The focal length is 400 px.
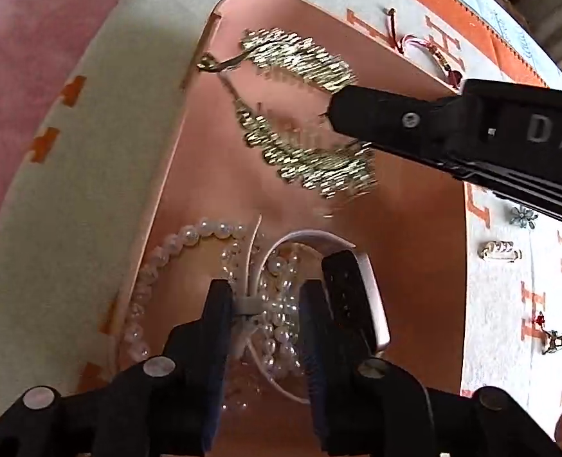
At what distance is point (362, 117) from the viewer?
0.13 metres

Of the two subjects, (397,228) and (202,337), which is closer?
(202,337)

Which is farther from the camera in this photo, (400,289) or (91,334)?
(400,289)

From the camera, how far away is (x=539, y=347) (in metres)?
0.25

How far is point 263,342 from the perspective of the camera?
0.14m

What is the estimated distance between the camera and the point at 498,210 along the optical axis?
26.4 centimetres

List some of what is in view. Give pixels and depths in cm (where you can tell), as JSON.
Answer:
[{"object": "gold comb hairpiece", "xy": [299, 66]}, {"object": "pearl necklace", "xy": [159, 260]}, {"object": "pink jewelry box", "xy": [409, 272], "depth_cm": 17.8}, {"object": "pink-gold watch", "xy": [359, 298], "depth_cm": 14.1}]

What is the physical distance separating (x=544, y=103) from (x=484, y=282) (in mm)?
198

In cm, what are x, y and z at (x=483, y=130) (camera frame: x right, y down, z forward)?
(4.4, -2.0, 7.6)

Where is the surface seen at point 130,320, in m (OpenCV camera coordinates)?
(-0.051, 0.032, 0.126)

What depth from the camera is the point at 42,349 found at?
0.378 ft

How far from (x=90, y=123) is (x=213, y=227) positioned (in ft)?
0.22

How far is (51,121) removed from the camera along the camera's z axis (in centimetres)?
13.7

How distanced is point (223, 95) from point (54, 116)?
0.241ft

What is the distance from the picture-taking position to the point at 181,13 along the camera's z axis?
0.18 metres

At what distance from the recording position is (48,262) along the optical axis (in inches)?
4.89

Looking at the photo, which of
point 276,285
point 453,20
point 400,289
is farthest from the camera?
point 453,20

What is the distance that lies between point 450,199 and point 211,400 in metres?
0.14
